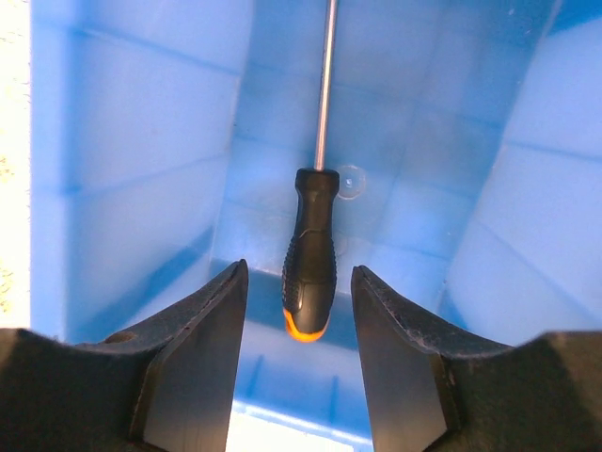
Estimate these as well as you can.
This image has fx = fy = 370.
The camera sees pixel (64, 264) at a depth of 9.1 centimeters.
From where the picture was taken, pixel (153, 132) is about 11.4 centimeters away.
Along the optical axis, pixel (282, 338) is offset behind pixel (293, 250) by 3.2 centimeters.
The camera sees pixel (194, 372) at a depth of 8.0 centimeters.
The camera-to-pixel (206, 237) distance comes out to 18.9 centimeters.
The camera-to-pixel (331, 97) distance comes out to 17.5 centimeters.
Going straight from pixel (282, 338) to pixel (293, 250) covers 6.1 centimeters.
